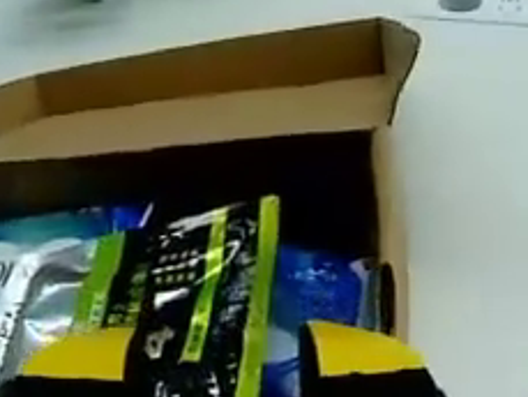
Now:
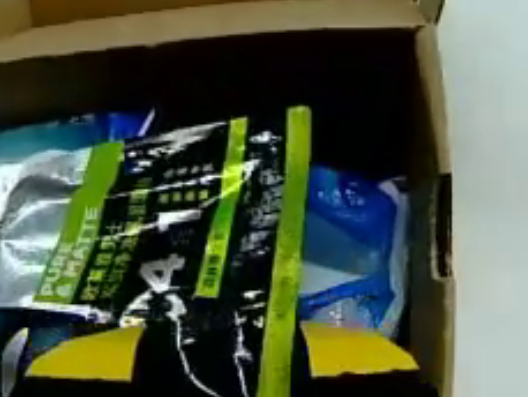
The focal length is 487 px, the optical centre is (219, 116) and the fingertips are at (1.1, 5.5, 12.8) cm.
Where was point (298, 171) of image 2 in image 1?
[267, 254]
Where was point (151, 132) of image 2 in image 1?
[149, 224]
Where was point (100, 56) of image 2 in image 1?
[103, 157]
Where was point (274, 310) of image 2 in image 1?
[244, 371]
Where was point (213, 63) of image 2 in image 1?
[200, 159]
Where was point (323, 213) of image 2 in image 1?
[296, 289]
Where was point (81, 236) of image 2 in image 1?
[92, 315]
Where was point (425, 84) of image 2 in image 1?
[378, 179]
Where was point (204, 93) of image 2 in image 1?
[195, 182]
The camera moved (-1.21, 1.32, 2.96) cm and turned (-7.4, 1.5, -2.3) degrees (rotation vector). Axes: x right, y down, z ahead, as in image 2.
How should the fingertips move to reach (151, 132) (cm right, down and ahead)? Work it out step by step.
In image 1: (149, 224)
Lens distortion: too large to triangulate
Depth ≈ 19.8 cm
Right of the camera = (x − centre x) × depth ÷ focal length = (151 − 219) × 19.8 ÷ 487 = -2.8 cm
Down from the camera = (y − centre y) × depth ÷ focal length = (132 − 116) × 19.8 ÷ 487 = 0.7 cm
Offset = (right, down, depth) − fingertips = (-2.8, 0.7, 19.8) − (1.1, 5.5, 12.8) = (-3.9, -4.8, 7.0) cm
Between the fingers? no
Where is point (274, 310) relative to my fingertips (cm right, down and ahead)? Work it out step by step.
In image 1: (244, 371)
Lens distortion: large, but it mostly cancels out here
Corrected for the turn = (244, 371) rotated by (7.4, -1.5, 2.3) degrees = (222, 296)
Disparity in x = 222 − 274 = -52 px
Pixels from centre = 222 − 219 = 3 px
Depth = (focal length × move right − pixels from centre × move ahead) ÷ disparity = (487 × (-1.21) − 3 × 2.96) ÷ (-52) = (-589.27 − 8.88) ÷ (-52) = -598.15 ÷ (-52) = 11.5 cm
Right of the camera ≈ 1.4 cm
Down from the camera ≈ 4.9 cm
Offset = (right, down, depth) − fingertips = (1.4, 4.9, 11.5) − (1.1, 5.5, 12.8) = (0.3, -0.6, -1.3) cm
Between the fingers? yes
